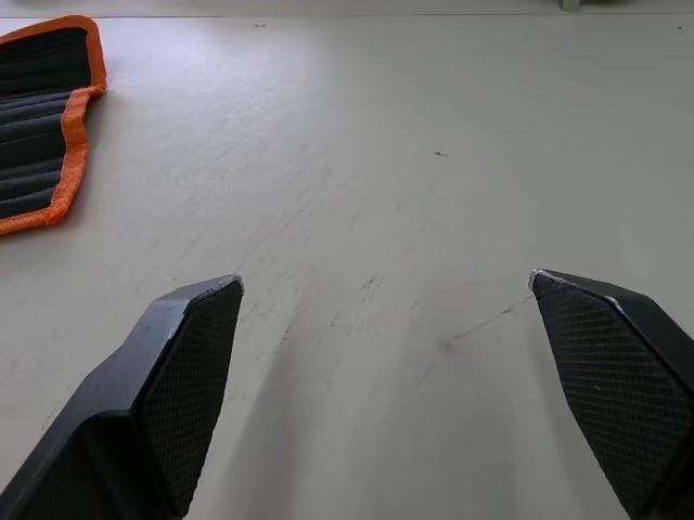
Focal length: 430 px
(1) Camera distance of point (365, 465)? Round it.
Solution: About 0.10 metres
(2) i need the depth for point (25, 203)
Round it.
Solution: About 0.17 metres
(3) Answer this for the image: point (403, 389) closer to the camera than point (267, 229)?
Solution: Yes
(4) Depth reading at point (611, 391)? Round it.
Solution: About 0.07 metres
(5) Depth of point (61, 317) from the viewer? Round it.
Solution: About 0.13 metres
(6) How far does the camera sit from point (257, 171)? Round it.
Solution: About 0.18 metres
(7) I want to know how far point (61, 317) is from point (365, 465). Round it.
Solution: About 0.11 metres
